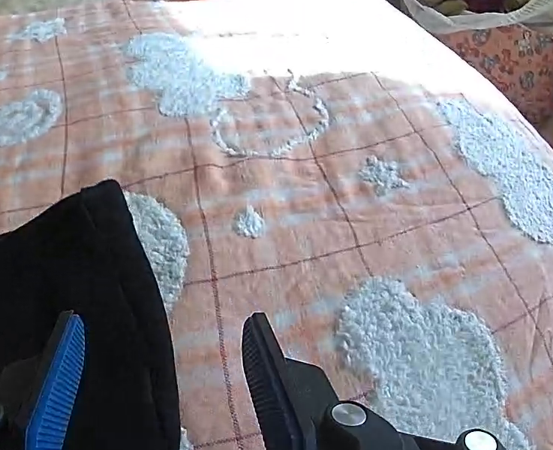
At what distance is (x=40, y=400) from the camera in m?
0.075

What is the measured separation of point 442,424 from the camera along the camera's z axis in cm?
17.5

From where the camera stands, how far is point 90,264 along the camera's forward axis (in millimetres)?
172

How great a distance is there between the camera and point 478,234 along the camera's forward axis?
9.97 inches

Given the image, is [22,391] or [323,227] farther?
[323,227]

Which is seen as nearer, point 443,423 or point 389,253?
point 443,423

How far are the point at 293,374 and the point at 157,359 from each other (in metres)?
0.084

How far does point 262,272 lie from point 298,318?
3.0 centimetres

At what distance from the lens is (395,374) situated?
7.45 inches

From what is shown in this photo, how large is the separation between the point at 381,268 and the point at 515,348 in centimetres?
8.3

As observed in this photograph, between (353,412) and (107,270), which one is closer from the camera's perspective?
(353,412)

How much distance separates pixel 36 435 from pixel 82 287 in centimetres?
10.7

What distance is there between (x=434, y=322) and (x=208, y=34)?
1.032ft

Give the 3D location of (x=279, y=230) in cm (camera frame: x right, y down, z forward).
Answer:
(0.2, 0.3, 24.2)

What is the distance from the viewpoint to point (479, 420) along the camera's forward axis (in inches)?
6.95

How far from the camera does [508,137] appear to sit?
32.8cm

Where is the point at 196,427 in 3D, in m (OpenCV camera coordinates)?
(-0.028, 0.078, 0.164)

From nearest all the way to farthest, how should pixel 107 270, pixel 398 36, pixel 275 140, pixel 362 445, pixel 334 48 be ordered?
pixel 362 445, pixel 107 270, pixel 275 140, pixel 334 48, pixel 398 36

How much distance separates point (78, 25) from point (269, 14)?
0.195 metres

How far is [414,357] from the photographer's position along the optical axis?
0.196m

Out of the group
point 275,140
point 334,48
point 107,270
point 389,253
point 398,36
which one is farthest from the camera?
point 398,36

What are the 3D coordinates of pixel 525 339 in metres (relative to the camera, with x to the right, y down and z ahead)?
(0.131, 0.057, 0.206)

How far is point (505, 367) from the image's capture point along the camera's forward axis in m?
0.196
